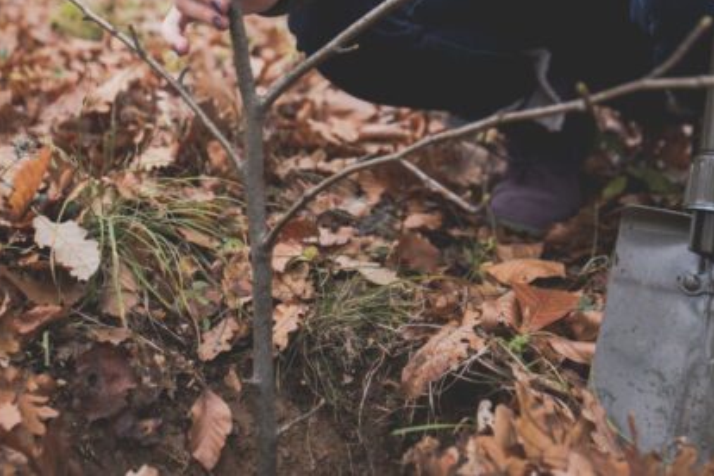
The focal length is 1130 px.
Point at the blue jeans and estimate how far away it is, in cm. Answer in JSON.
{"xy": [557, 14], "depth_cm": 114.6}
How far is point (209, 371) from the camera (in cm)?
91.4
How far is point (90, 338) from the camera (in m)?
0.89
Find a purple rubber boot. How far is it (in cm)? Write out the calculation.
Location: (542, 176)
Edges: (513, 230), (576, 116)
Size in the image = √((576 - 513)² + (230 - 116)²) = 130 px
True size ≈ 13.6 cm
Depth = focal length · true size / size in the image = 1130 · 13.6 / 130 = 118.2 cm
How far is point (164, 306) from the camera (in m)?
0.94
